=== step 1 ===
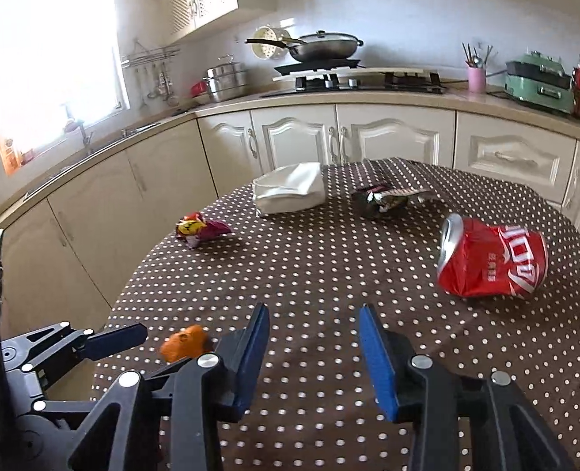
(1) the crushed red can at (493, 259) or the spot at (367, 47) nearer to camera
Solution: the crushed red can at (493, 259)
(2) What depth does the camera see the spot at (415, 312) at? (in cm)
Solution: 18.8 centimetres
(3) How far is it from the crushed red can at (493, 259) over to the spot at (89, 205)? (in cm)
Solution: 130.2 centimetres
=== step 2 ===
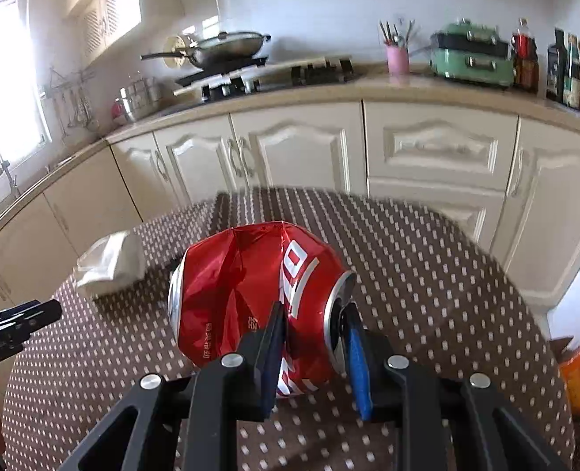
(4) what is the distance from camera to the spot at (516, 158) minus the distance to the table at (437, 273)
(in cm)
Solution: 29.8 centimetres
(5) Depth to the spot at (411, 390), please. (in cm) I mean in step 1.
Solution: 6.5 centimetres
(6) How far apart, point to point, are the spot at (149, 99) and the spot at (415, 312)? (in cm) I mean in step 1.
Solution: 198.8 centimetres
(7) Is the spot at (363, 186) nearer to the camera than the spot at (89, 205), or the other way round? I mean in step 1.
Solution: the spot at (363, 186)
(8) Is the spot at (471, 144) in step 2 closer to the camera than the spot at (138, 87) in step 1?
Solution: yes
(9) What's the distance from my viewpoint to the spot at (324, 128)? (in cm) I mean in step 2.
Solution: 69.4 centimetres
